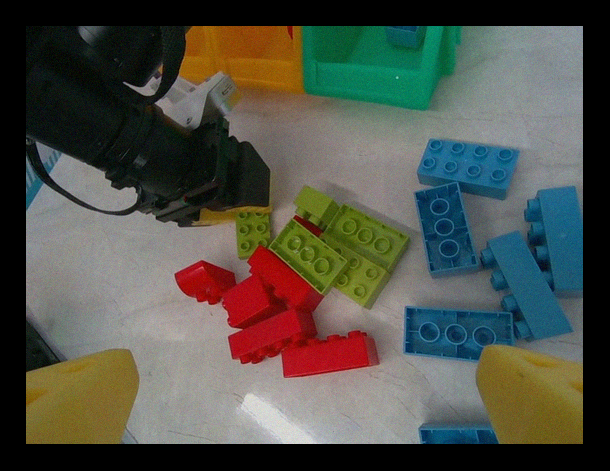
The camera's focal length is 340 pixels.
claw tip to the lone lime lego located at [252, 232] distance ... 23.1 cm.
